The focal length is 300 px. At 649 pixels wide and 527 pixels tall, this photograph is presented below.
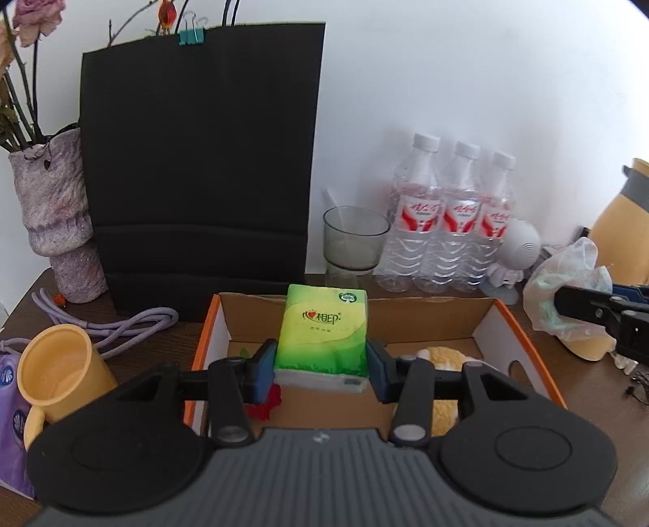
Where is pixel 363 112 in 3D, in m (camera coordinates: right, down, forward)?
(0.051, -0.196, 0.338)

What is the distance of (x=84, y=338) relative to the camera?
213mm

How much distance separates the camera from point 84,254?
1.047 ft

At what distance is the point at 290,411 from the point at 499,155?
0.410 meters

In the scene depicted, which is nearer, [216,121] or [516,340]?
[216,121]

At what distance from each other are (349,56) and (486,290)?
1.337ft

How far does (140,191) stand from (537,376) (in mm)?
454

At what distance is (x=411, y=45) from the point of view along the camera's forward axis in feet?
0.934

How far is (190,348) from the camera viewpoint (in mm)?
318

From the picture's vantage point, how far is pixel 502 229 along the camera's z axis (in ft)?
1.264

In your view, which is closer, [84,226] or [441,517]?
[441,517]

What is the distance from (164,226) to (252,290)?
4.84 inches

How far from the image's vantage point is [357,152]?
1.209ft

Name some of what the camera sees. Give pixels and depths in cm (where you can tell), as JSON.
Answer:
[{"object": "smoky glass", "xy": [353, 239]}, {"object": "teal binder clip", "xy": [191, 35], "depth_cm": 19.1}, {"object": "purple packet", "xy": [12, 425]}, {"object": "black paper bag", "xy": [199, 161], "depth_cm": 25.3}, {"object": "cardboard box", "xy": [503, 324], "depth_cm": 31.1}, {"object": "green tissue pack", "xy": [322, 332], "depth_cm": 15.5}]

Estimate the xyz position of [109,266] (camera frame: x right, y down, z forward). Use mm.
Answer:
(-261, -6, 305)

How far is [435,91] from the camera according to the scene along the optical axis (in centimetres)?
32.2

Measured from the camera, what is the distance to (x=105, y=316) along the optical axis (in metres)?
0.334
